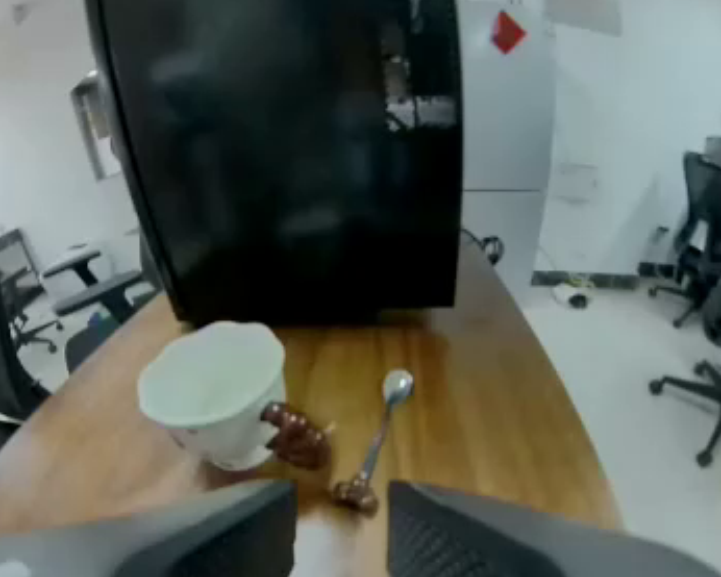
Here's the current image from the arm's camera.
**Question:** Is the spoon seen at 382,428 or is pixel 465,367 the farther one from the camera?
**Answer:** Pixel 465,367.

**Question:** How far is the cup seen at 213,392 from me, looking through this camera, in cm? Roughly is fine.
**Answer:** About 23 centimetres.

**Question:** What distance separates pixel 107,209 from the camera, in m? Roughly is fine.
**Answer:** About 2.20 metres.

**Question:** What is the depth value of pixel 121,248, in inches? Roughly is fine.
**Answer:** About 93 inches.

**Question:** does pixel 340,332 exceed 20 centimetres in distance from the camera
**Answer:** Yep.

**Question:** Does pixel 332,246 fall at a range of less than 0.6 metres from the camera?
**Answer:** Yep.

